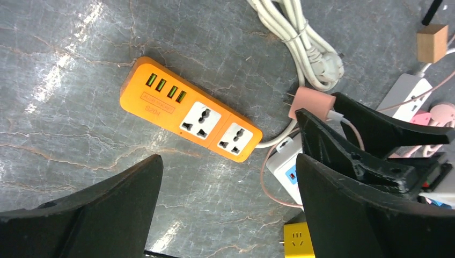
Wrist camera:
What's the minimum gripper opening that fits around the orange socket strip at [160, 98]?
About 5.1cm.
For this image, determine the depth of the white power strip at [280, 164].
I'd estimate 32.0cm.
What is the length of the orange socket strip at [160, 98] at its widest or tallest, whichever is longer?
Maybe 15.8cm.
